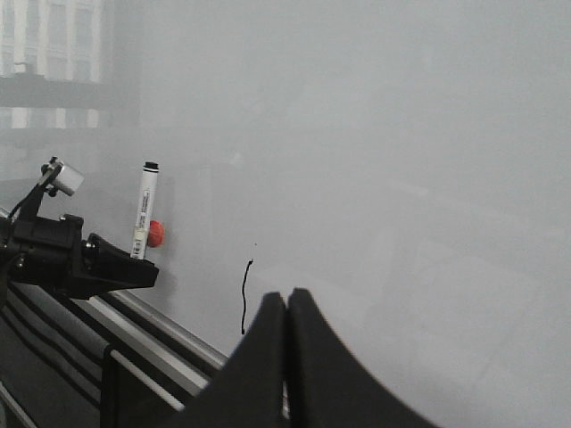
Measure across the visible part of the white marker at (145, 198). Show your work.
Actual span ≈ 10.1 cm
Edges: (137, 258), (151, 162)
Apparent span = √((151 - 137)² + (258 - 162)²) = 97 px
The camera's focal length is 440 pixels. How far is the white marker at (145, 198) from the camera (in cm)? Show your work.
Distance = focal length · actual span / apparent span = 440 · 10.1 / 97 = 45.8 cm
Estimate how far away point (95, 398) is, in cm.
66.5
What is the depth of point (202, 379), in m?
0.505
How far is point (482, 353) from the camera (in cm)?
30.5
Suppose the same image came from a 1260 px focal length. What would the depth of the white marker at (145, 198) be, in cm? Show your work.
Distance = focal length · actual span / apparent span = 1260 · 10.1 / 97 = 131.2 cm
